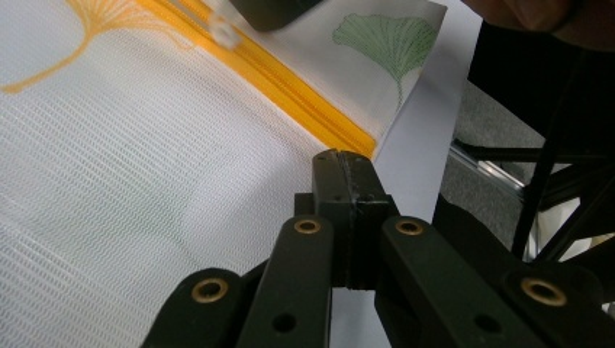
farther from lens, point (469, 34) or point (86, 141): Point (469, 34).
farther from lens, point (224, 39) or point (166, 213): Point (224, 39).
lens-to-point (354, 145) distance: 115 millimetres.
